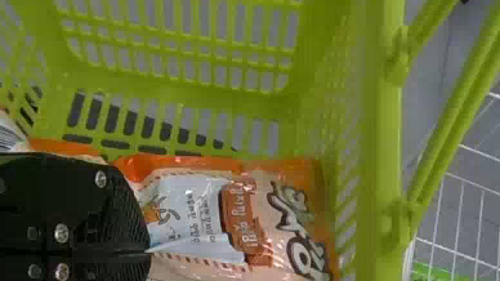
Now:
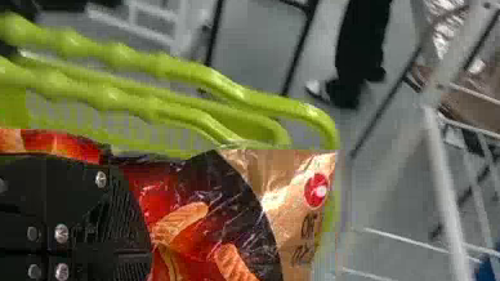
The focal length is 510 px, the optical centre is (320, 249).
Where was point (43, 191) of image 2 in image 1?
on the gripper
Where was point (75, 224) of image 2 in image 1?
on the gripper
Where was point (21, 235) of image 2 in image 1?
on the gripper
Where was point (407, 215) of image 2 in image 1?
out of view
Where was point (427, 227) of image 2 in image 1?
out of view
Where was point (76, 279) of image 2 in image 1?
on the gripper
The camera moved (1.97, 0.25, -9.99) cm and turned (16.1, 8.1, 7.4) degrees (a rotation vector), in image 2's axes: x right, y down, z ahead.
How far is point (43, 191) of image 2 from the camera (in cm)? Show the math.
Match in image 1: it moves with the camera, so can't triangulate
Depth by eye ~ 12.1 cm
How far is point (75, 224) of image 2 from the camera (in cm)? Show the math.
Match in image 1: it moves with the camera, so can't triangulate
Depth by eye ~ 13.4 cm
